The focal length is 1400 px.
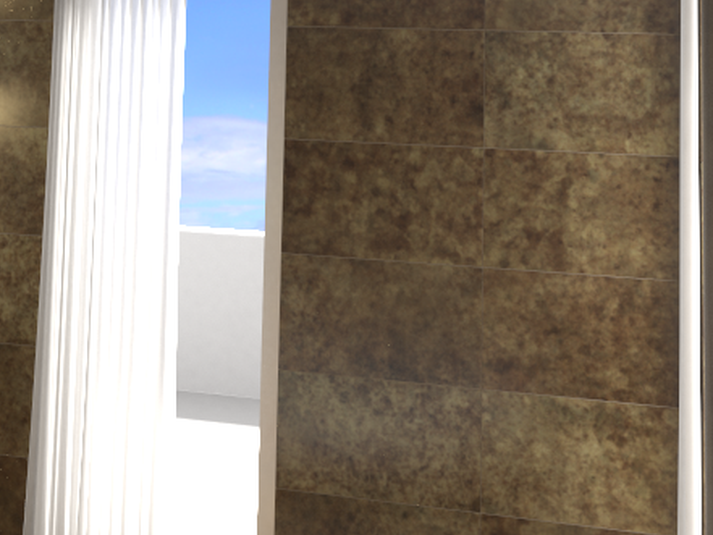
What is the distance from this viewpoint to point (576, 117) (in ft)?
14.0

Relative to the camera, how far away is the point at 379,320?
4505 mm

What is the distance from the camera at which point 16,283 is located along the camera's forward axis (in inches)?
188

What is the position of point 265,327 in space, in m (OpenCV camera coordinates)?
(-0.29, 0.18, 4.70)

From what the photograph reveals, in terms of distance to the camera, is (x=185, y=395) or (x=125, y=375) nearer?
(x=125, y=375)

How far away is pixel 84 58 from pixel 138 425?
118cm

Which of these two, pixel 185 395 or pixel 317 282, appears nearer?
pixel 317 282

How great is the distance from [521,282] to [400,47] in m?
0.79

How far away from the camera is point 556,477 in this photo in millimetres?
4444

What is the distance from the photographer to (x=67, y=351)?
4.71 meters

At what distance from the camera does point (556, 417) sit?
4419 millimetres

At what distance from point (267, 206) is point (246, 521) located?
4.73 feet

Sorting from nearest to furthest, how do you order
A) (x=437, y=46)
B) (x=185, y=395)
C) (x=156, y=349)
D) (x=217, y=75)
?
(x=437, y=46) → (x=156, y=349) → (x=185, y=395) → (x=217, y=75)

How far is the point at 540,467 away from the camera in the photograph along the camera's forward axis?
445 cm

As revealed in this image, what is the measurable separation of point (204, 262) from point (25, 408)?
260 centimetres

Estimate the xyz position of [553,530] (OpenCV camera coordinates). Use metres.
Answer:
(0.57, 0.73, 4.47)

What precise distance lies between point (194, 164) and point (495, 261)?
15.3m

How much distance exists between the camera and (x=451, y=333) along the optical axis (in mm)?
4456

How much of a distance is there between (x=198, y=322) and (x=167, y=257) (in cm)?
283

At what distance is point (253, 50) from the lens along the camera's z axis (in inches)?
765

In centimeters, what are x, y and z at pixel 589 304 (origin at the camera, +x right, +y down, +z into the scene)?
(68, 10, 435)

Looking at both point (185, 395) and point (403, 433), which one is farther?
point (185, 395)

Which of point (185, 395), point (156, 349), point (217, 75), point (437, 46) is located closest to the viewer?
point (437, 46)
